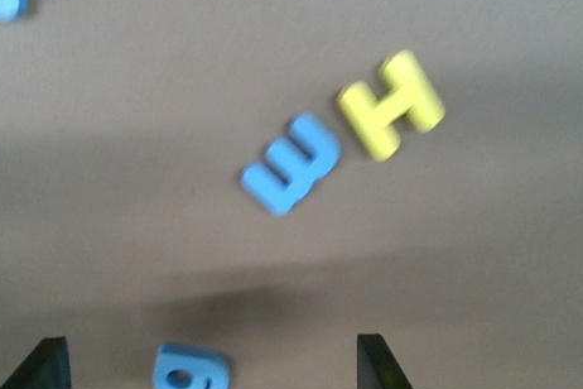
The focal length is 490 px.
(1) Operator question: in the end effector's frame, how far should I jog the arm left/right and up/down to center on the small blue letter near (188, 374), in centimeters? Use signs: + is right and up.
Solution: -1.5, -4.2
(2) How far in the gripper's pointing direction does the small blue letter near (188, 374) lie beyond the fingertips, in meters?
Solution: 0.054
